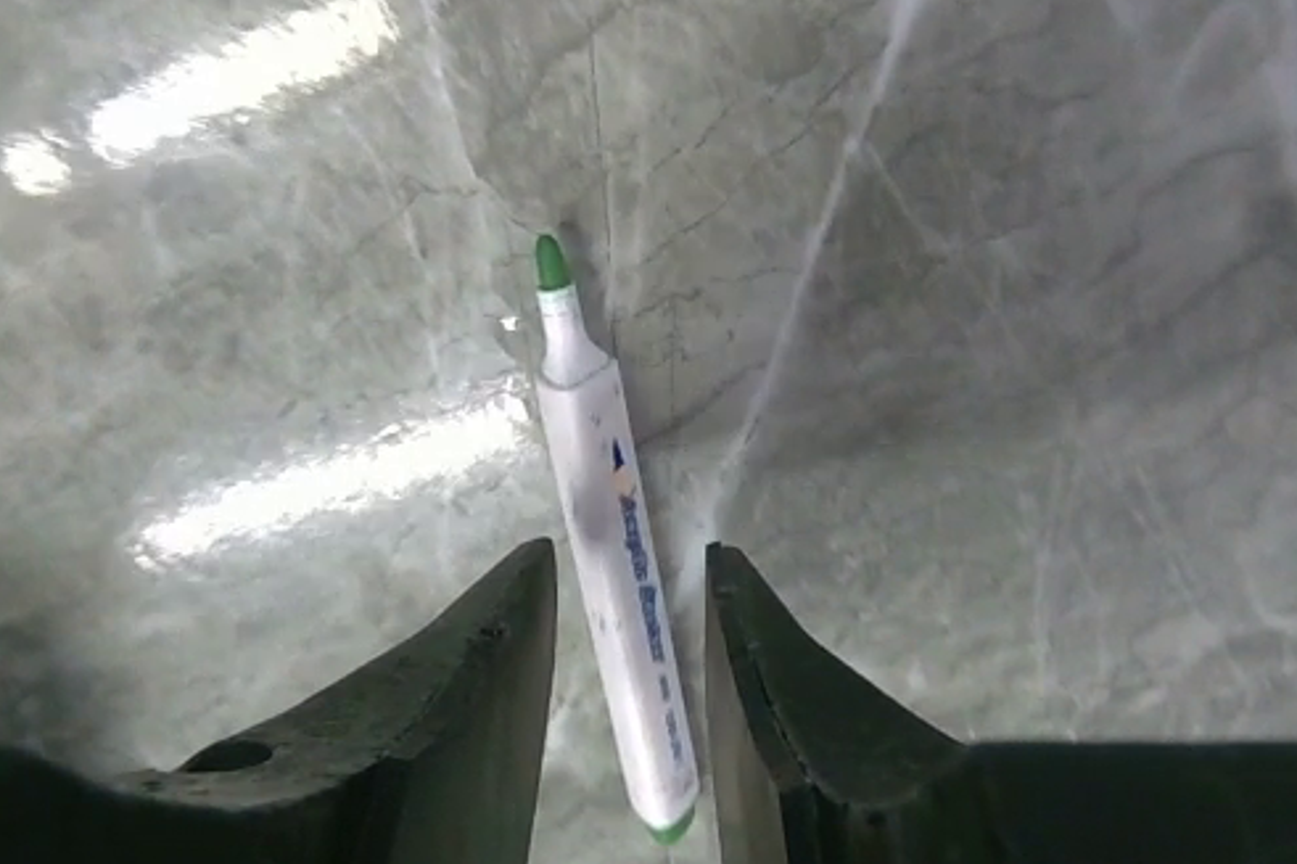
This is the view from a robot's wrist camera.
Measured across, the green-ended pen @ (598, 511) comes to 1.2 cm.
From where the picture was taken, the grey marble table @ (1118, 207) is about 14.4 cm away.
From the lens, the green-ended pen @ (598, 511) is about 16.0 cm away.
